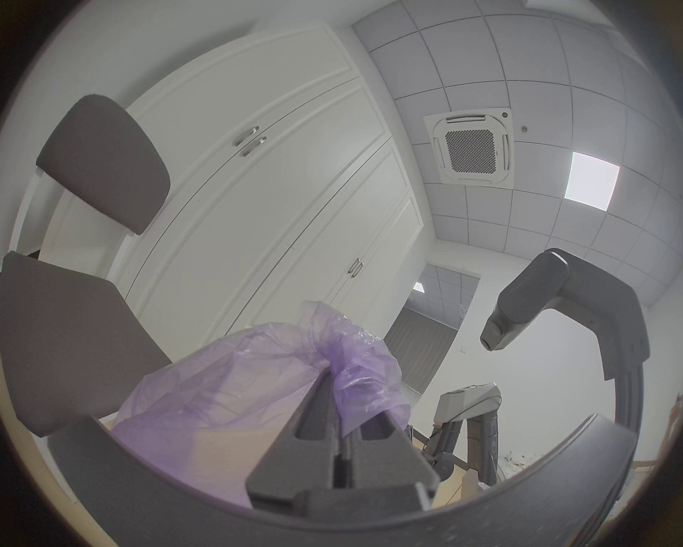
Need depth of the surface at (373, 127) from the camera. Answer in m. Roughly 0.825m.
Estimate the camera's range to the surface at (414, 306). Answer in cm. Roughly 625.7cm.
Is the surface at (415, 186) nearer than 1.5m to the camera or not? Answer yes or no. No.
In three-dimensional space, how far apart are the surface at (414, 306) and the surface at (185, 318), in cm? Roughly 662.7cm.
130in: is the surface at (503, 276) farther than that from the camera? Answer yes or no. No.
